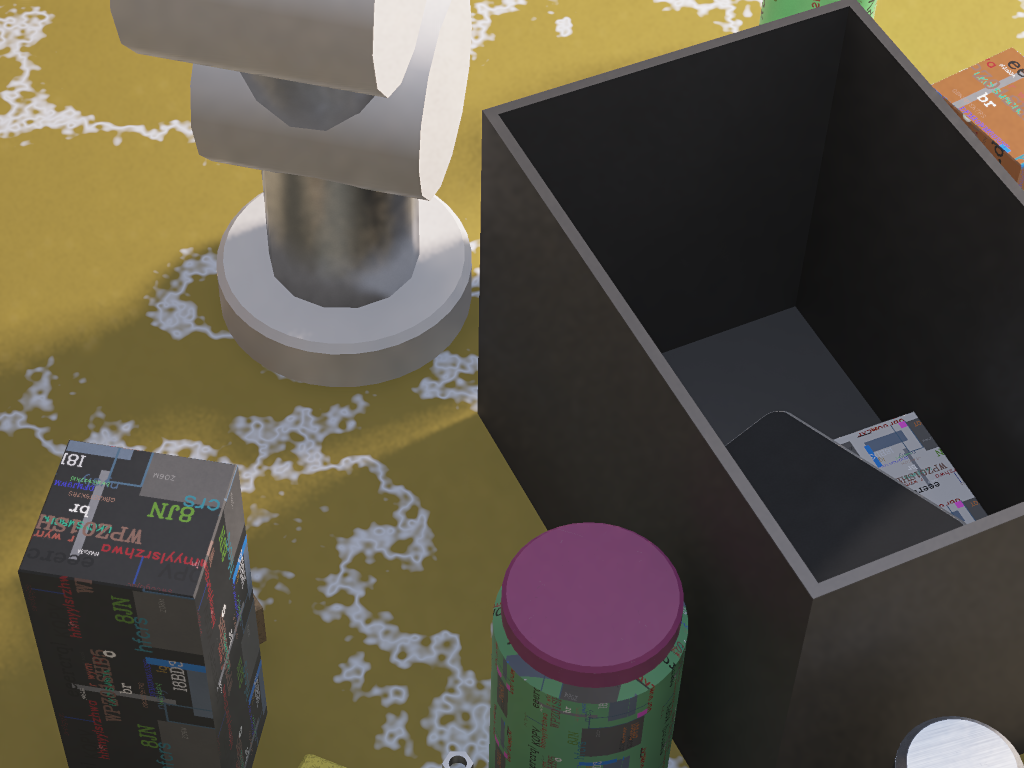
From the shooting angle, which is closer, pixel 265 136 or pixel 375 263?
pixel 265 136

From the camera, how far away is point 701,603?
94.6 cm

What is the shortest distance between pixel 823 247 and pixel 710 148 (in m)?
0.11

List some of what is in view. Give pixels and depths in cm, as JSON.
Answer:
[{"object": "box", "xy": [146, 611], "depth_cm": 86.9}]

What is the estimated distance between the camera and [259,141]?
1.07 meters

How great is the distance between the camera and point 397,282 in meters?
1.18

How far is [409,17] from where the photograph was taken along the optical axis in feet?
3.18

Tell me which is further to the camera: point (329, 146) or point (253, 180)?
point (253, 180)

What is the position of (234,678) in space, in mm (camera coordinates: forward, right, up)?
(957, -122, -130)

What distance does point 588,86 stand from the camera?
1016mm

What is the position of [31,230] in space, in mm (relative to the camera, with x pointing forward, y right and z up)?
(1253, -277, 88)

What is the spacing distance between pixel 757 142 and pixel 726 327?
0.14 m

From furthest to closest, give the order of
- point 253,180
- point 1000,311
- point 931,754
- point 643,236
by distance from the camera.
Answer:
point 253,180, point 643,236, point 1000,311, point 931,754

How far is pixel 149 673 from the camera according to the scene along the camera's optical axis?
2.970ft

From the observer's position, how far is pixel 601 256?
1.11 m

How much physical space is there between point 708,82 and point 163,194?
37.4 centimetres

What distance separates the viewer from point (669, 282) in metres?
1.16

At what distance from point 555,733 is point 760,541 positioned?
0.436ft
